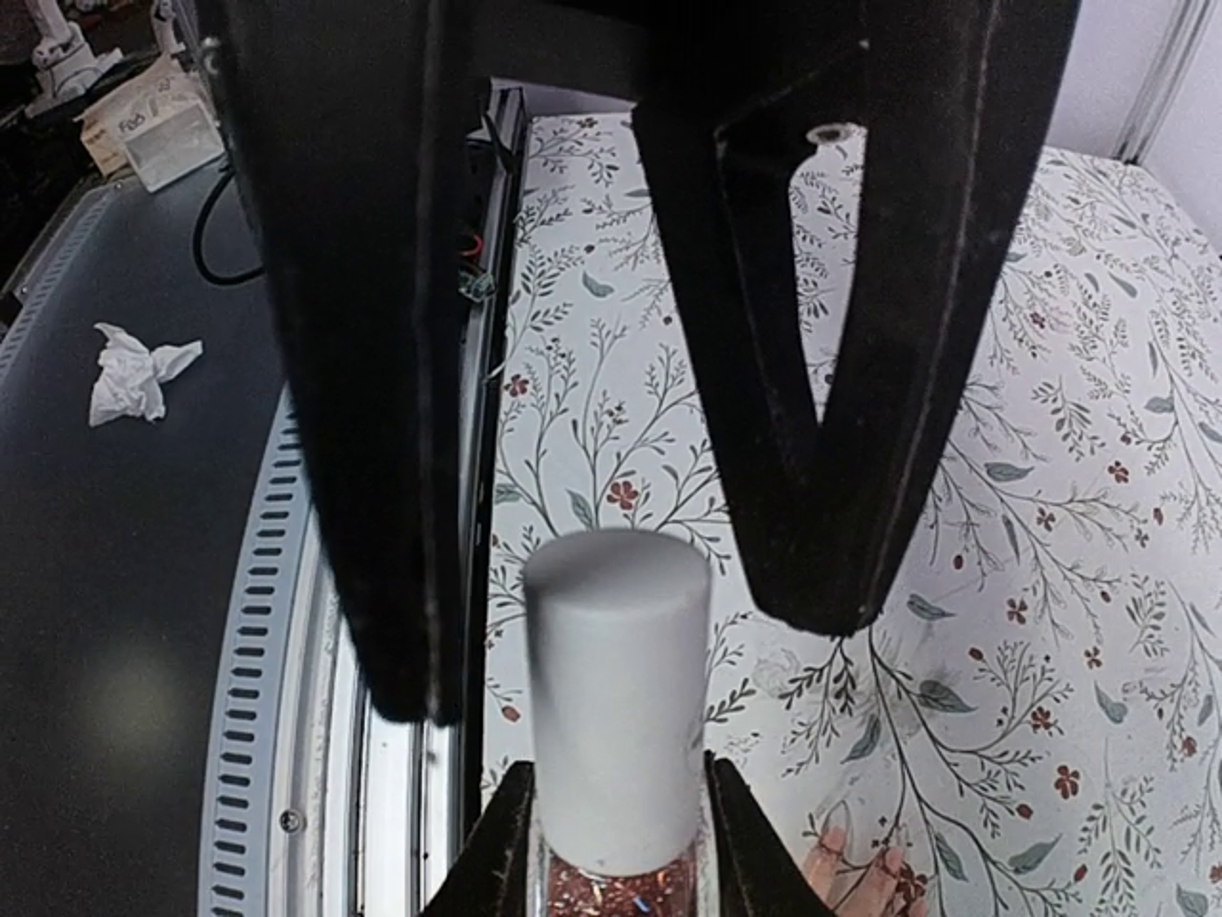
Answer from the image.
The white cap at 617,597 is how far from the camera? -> 7.5 cm or so.
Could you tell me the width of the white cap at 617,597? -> My estimate is 2.3 cm.
